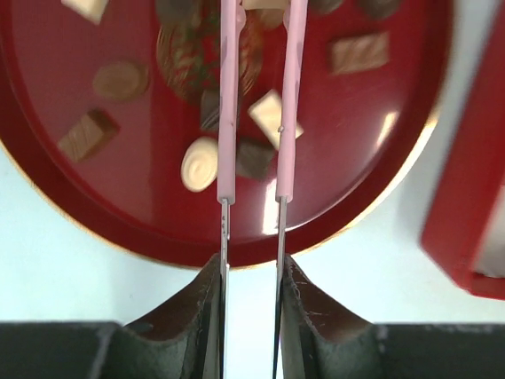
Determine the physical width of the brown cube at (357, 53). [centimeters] around 2.0 cm
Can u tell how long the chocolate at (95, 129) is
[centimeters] around 3.9 cm
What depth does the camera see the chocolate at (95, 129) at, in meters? around 0.233 m
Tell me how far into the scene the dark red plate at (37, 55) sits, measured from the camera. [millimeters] around 232 mm
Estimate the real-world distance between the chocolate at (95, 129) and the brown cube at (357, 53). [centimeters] around 17.8 cm
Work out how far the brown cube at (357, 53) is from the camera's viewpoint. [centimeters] around 21.5 cm
